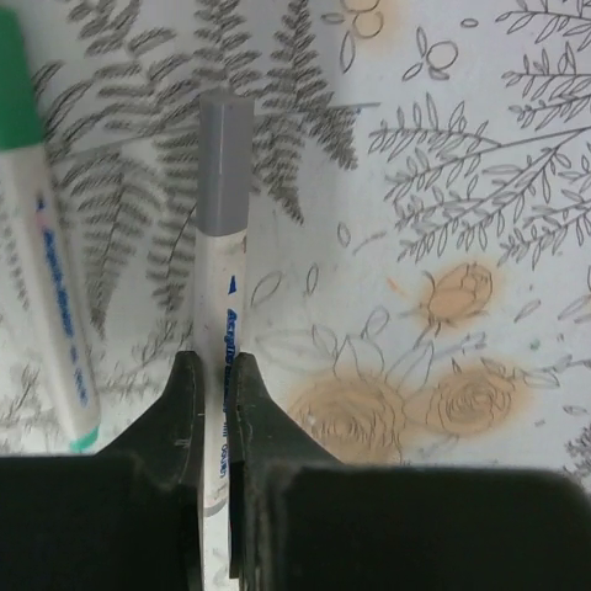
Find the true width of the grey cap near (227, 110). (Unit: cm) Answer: 1.1cm
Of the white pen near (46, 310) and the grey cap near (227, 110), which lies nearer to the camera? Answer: The grey cap
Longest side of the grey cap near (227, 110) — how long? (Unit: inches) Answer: 1.2in
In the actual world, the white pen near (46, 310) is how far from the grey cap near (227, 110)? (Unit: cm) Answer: 7.5cm
